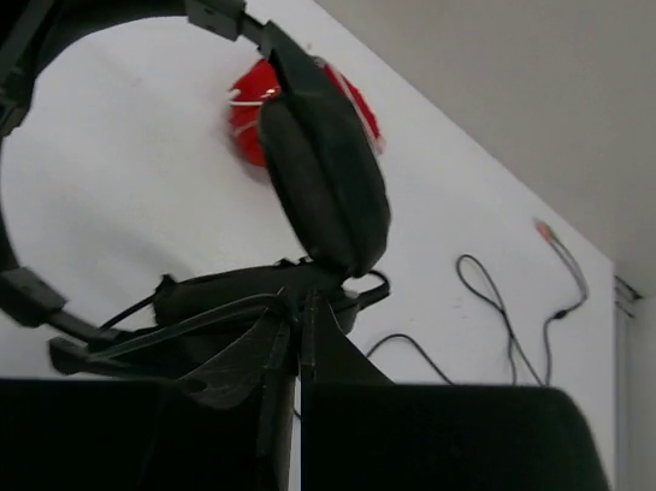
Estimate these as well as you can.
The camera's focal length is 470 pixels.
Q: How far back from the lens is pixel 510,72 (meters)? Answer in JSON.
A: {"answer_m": 0.638}
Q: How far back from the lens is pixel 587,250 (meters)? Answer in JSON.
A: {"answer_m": 0.785}
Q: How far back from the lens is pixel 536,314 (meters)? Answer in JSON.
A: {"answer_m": 0.648}
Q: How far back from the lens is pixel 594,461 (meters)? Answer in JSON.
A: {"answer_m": 0.031}
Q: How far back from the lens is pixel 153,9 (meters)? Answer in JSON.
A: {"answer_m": 0.203}
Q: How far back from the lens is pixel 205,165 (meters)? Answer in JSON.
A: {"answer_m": 0.466}
